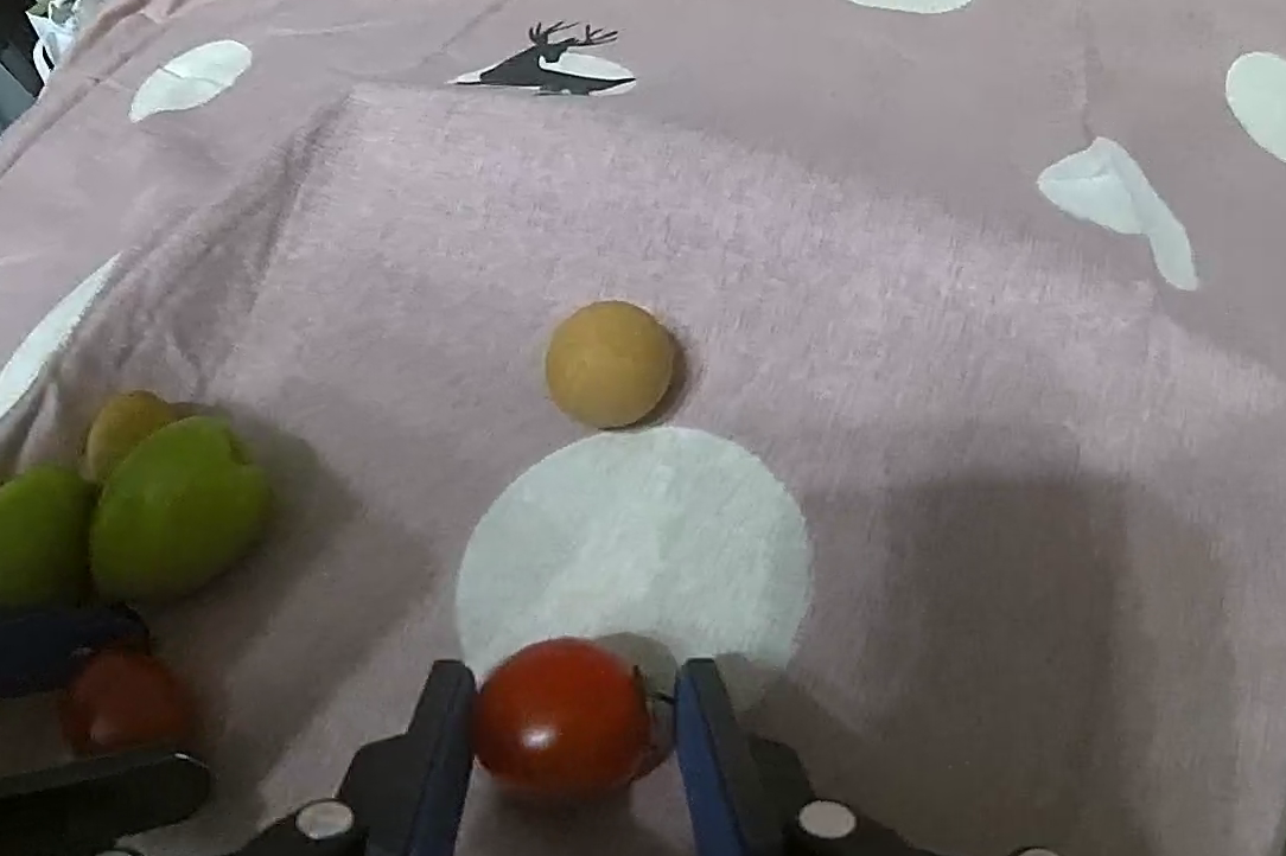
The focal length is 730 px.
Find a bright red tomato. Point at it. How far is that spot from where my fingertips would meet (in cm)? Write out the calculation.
Where the fingertips would meet: pixel (589, 700), depth ~ 12.9 cm
Bright red tomato: pixel (560, 720), depth ~ 10.5 cm
Ahead = object depth - fingertip depth = 10.5 - 12.9 = -2.4 cm
Right of the fingertips ~ -0.5 cm
Down from the fingertips ~ -0.4 cm
Straight-line distance = sqrt(ahead**2 + right**2 + down**2) = sqrt((-2.4)**2 + (-0.5)**2 + (-0.4)**2) = 2.5 cm
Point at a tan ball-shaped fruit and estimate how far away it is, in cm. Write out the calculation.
Location: (611, 364)
Opposite edges: (545, 365), (685, 365)
Apparent size = 685 - 545 = 140 px
Physical size ~ 2.9 cm
Distance from the camera = focal length * physical size / apparent size = 730 * 2.9 / 140 = 15.1 cm
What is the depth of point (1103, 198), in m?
0.151
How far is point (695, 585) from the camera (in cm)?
13.7
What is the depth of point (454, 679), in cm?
11.1
